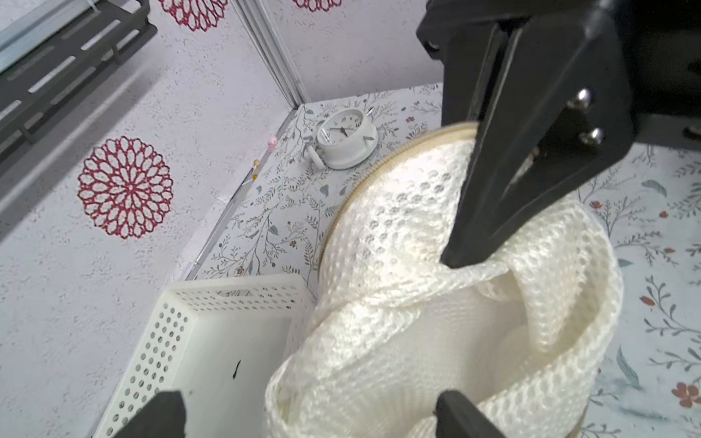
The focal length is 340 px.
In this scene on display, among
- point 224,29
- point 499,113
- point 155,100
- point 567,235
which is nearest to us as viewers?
point 499,113

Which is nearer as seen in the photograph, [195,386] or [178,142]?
[195,386]

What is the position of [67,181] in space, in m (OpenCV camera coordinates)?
(-0.435, -0.054, 0.476)

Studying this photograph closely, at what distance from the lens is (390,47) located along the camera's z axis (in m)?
0.716

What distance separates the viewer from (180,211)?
25.11 inches

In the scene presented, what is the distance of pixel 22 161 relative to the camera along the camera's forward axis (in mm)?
429

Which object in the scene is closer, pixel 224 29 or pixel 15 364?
pixel 15 364

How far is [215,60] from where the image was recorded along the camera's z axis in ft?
2.204

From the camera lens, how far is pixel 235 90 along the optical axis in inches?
28.39

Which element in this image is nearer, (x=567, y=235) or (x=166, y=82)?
(x=567, y=235)

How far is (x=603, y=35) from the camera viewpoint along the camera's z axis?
4.06 inches

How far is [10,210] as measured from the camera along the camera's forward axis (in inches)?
16.64

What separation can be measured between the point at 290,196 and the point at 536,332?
1.828ft

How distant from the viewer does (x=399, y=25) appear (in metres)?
0.678

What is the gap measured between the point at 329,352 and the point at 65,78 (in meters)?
0.468

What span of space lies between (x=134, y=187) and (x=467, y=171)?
0.607 metres

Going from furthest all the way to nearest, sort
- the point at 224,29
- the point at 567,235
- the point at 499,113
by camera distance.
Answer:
the point at 224,29 → the point at 567,235 → the point at 499,113

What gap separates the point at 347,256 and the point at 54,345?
23.49 inches

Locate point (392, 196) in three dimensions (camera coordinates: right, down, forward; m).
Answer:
(0.014, -0.008, 0.124)

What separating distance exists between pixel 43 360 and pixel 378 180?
621 mm

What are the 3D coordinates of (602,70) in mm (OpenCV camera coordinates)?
(73, -41, 108)

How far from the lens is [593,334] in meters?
0.137

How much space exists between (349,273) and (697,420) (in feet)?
1.173
